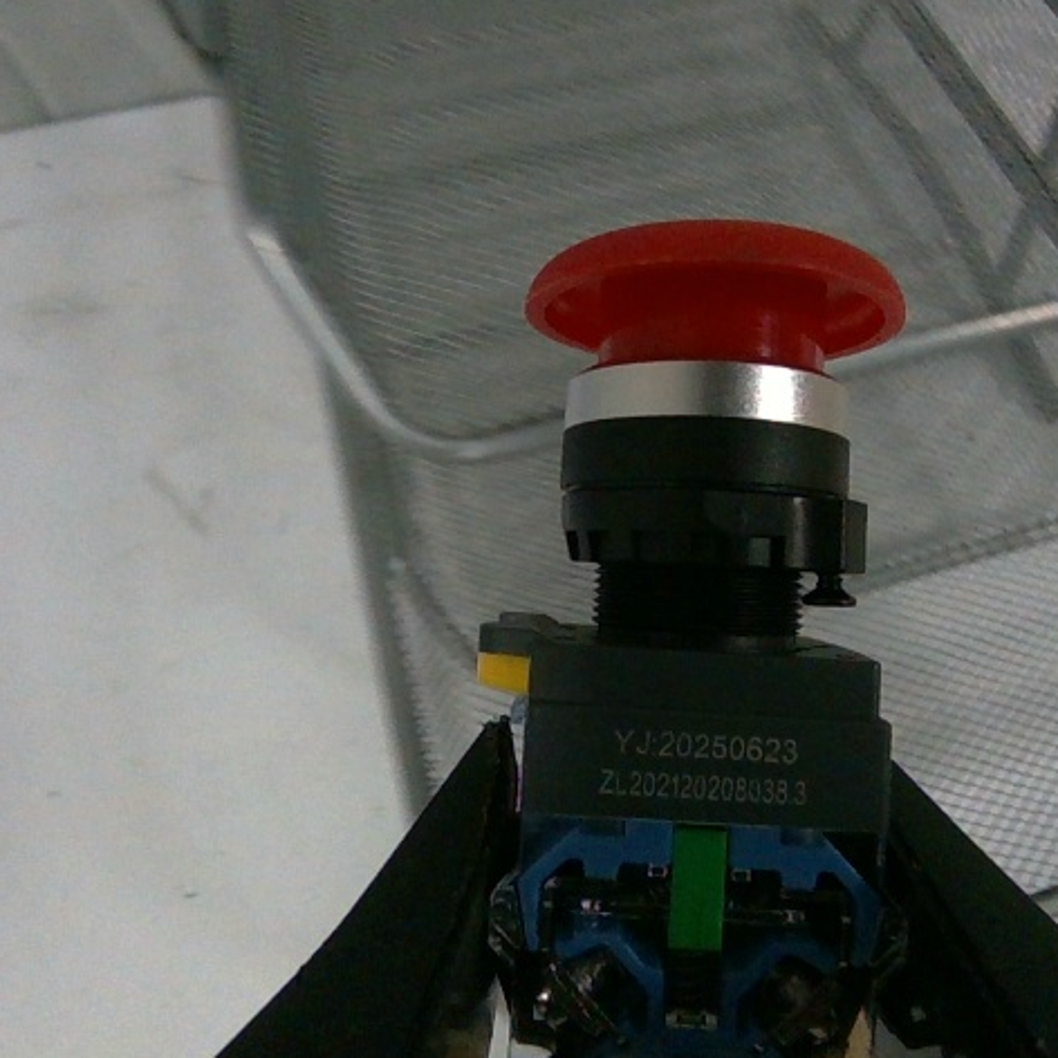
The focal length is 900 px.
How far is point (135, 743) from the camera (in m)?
0.305
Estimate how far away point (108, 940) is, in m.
0.276
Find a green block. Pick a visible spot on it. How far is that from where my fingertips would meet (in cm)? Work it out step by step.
Where the fingertips would meet: at (660, 728), depth: about 10.2 cm
Green block: at (700, 846), depth: about 7.5 cm
Forward = object depth - fingertip depth = 7.5 - 10.2 = -2.7 cm
Right of the fingertips: about 0.1 cm
Down from the fingertips: about 0.4 cm
Straight-line distance = sqrt(forward^2 + right^2 + down^2) = sqrt((-2.7)^2 + 0.1^2 + 0.4^2) = 2.7 cm
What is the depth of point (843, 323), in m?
0.086
